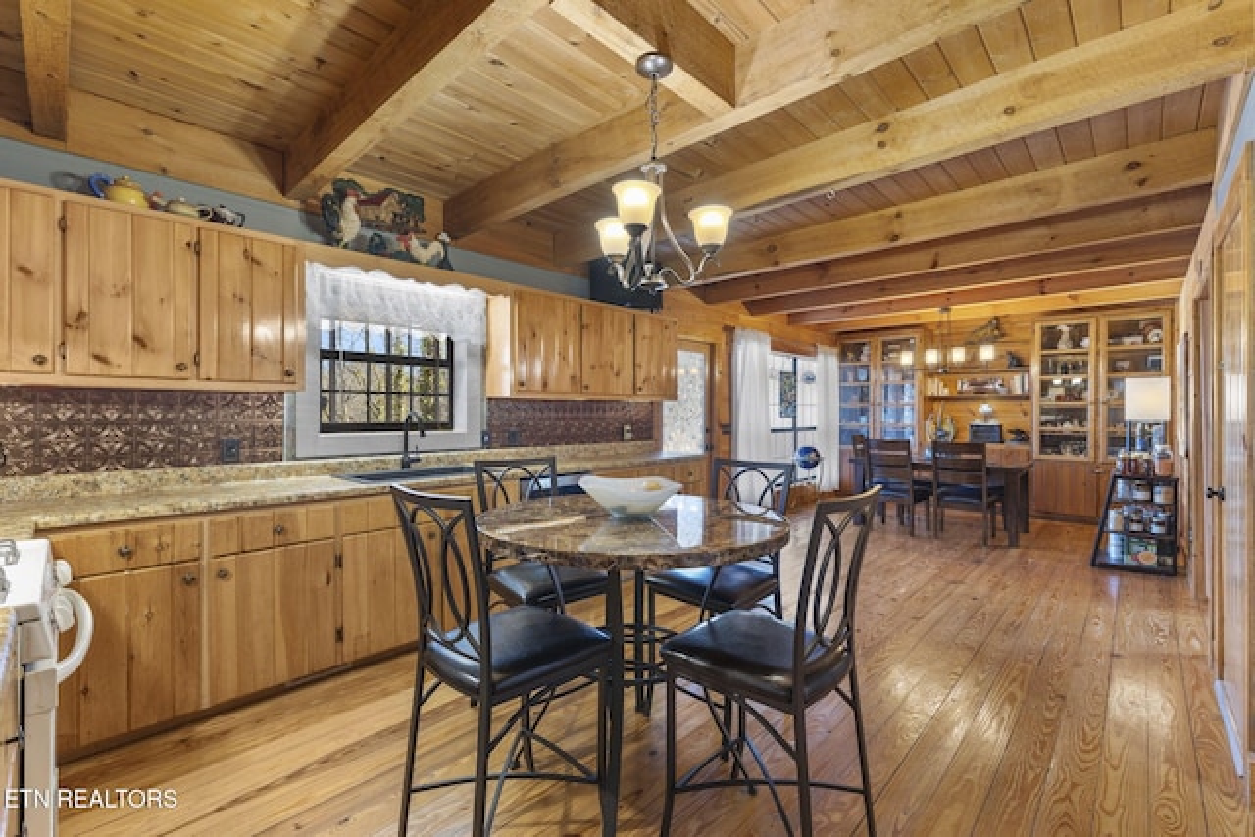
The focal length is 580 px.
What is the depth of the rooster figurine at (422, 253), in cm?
338.9
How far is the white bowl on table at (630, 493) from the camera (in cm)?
189.1
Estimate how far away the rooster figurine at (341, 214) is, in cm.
303.5
